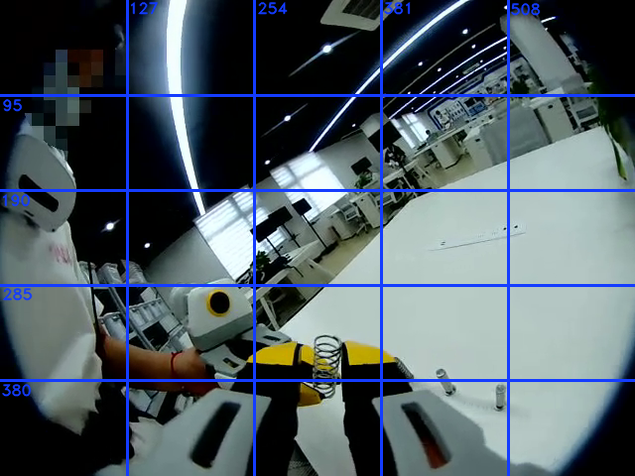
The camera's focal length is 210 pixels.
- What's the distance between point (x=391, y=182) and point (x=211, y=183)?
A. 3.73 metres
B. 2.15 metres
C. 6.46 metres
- A.
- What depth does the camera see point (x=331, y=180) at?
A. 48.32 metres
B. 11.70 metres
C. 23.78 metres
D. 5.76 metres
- D.
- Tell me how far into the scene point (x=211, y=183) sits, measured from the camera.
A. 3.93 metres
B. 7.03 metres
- A.
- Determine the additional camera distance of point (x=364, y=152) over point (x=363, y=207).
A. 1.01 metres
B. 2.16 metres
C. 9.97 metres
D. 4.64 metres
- B.
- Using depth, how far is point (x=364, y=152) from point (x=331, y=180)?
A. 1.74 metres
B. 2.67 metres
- A.
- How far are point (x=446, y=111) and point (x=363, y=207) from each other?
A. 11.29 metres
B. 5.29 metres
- B.
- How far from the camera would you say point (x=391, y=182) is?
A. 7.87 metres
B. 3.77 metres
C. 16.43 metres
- B.
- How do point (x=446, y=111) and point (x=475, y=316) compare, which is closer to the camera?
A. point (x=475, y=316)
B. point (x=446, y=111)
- A.
